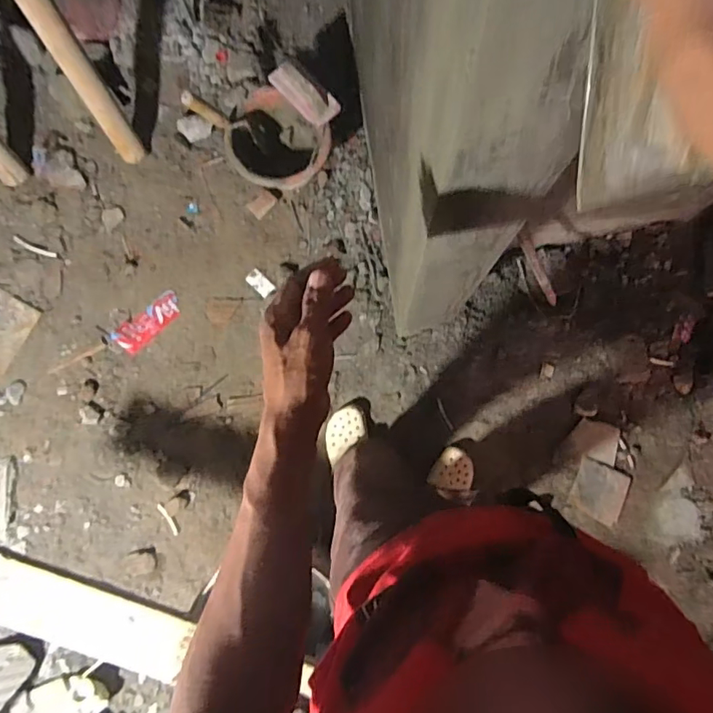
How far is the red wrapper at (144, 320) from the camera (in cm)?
134.4
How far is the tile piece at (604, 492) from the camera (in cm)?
138.8
